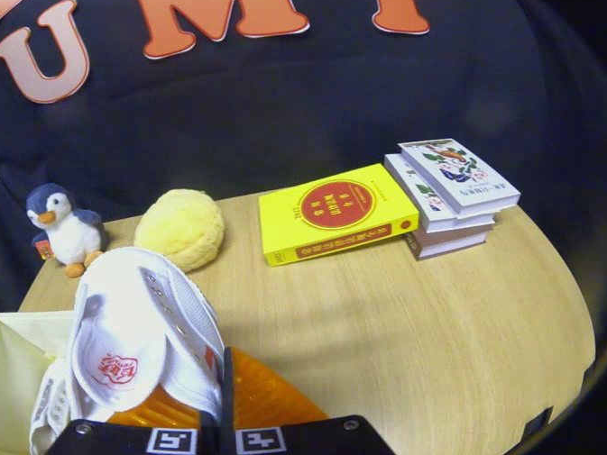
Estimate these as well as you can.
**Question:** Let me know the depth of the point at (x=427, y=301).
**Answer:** 40.8 centimeters

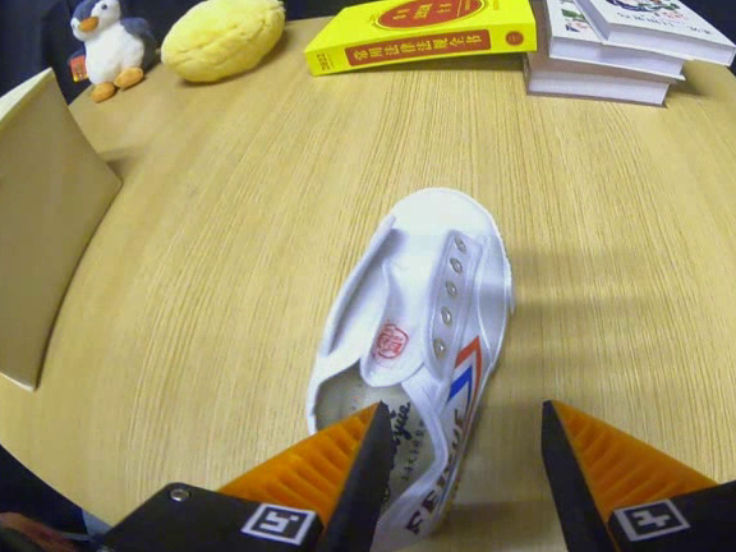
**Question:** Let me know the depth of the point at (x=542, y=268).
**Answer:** 25.2 centimeters

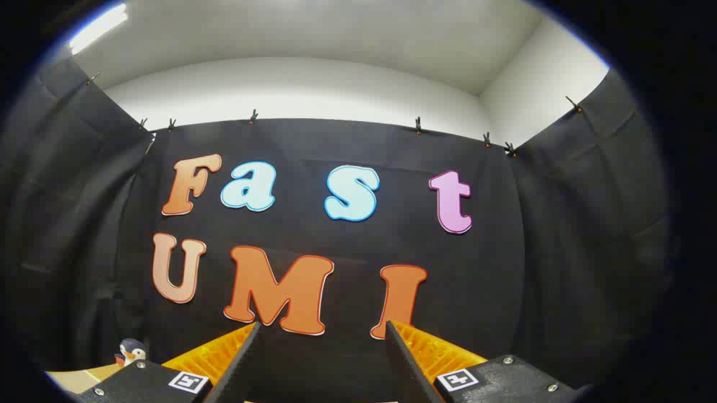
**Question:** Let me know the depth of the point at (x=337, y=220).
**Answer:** 78.7 centimeters

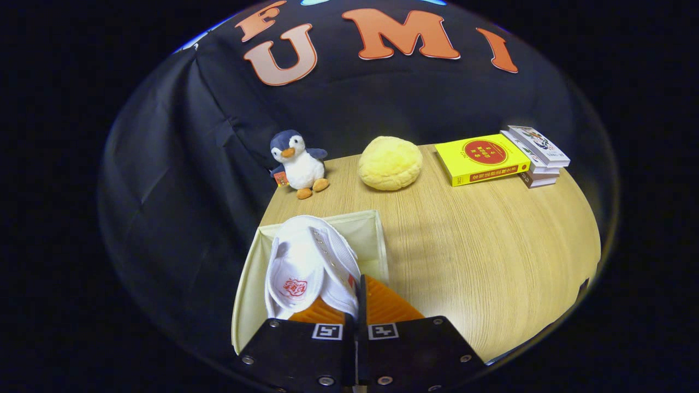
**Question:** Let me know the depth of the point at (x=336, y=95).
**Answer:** 53.5 centimeters

